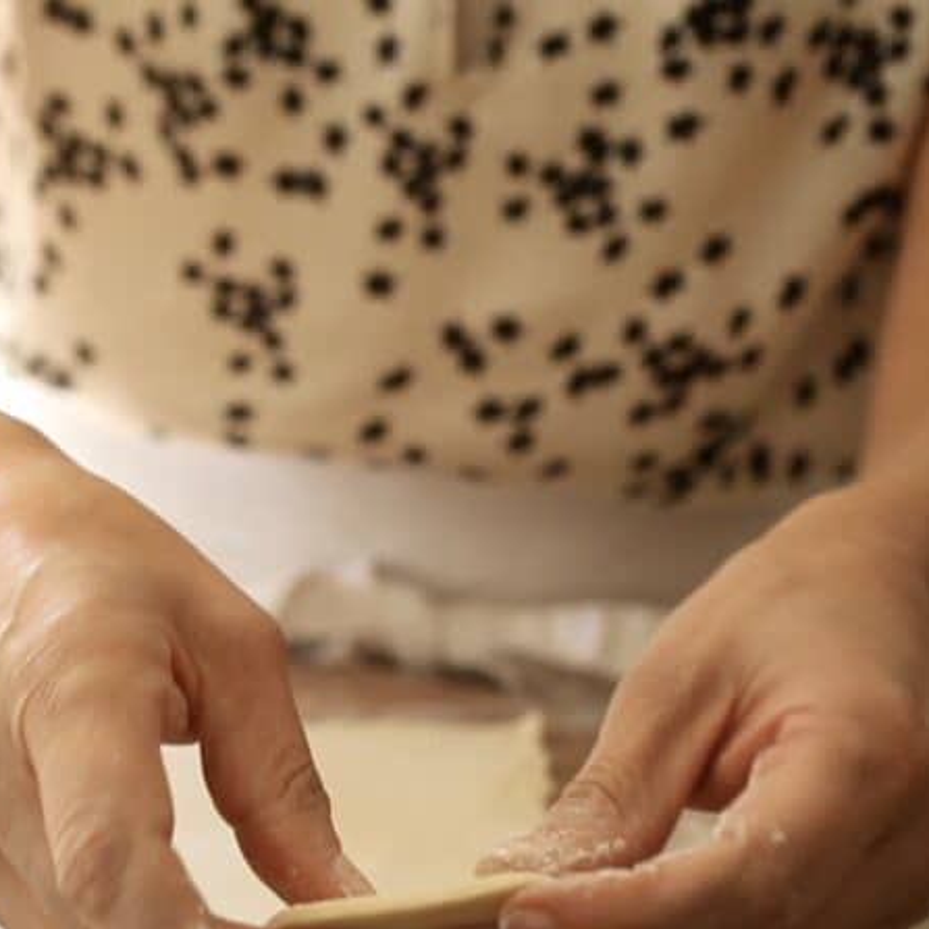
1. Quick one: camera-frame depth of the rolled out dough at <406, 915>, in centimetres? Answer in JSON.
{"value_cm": 81.8}
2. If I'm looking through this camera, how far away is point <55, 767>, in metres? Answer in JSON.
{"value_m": 0.818}
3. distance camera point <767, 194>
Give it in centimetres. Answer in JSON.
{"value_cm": 120.6}
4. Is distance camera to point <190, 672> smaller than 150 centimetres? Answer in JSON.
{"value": true}
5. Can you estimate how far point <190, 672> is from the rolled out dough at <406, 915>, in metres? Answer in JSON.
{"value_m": 0.077}
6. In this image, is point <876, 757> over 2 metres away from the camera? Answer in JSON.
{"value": false}
